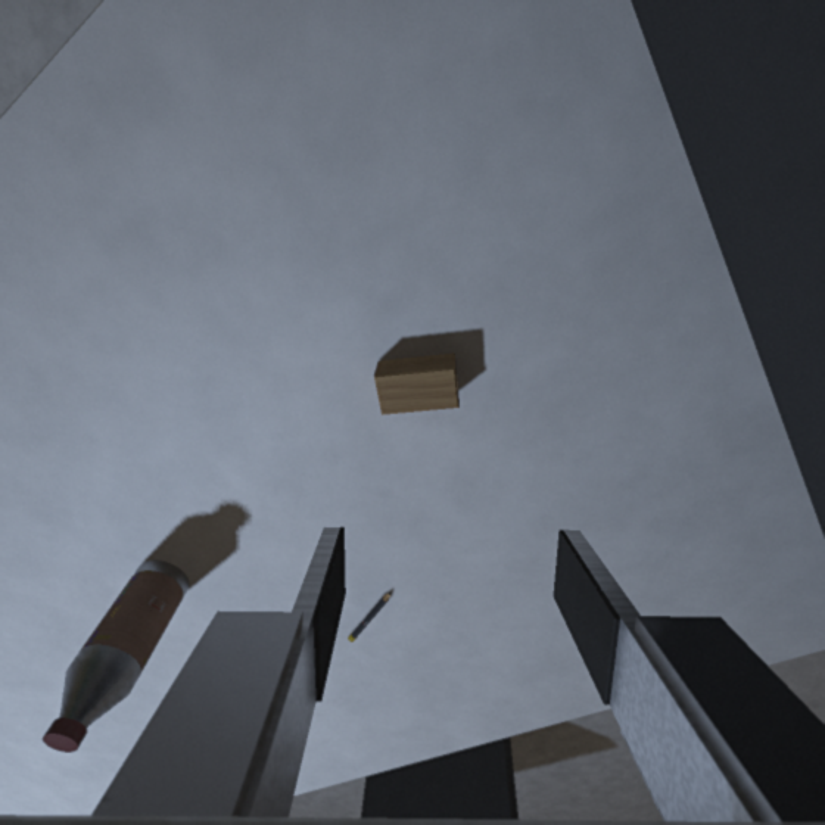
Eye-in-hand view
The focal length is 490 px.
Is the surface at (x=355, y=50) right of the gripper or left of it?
left
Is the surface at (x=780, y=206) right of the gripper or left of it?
right
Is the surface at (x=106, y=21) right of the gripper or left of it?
left
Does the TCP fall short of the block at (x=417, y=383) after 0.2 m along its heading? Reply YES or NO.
YES
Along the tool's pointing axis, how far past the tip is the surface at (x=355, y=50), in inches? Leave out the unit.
9.9
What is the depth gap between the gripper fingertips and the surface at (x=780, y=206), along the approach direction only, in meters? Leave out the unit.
0.167
